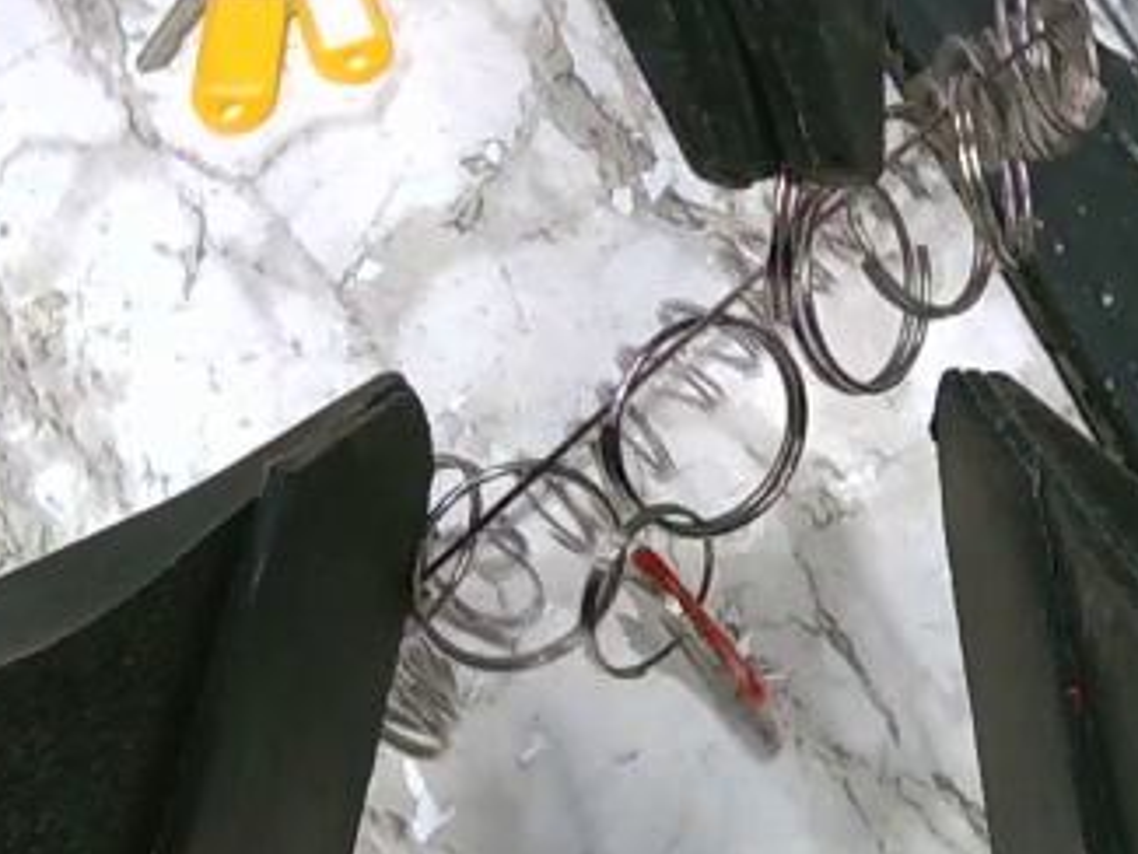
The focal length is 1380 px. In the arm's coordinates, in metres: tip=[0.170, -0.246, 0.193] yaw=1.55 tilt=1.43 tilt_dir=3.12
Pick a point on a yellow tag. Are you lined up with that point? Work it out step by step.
Yellow tag: at (239, 40)
Where the gripper would land if lowered vertically: (697, 742)
Offset right in the picture ~ -0.130 m
Offset up in the picture ~ 0.183 m
Picture right, in the arm's axes = (cos(yaw), sin(yaw)) = (cos(1.55), sin(1.55)) = (0.021, 1.000)
Picture up, in the arm's axes = (-sin(yaw), cos(yaw)) = (-1.000, 0.021)
Move = offset right * picture right + offset up * picture up = -0.130 * (0.021, 1.000) + 0.183 * (-1.000, 0.021) = (-0.186, -0.126) m
New position = tip + move = (0.170, -0.246) + (-0.186, -0.126) = (-0.016, -0.372) m
Distance to move = sqrt((-0.186)**2 + (-0.126)**2) = 0.225 m
Lined up (within 0.02 m)? 0.225 >= 0.02, so no
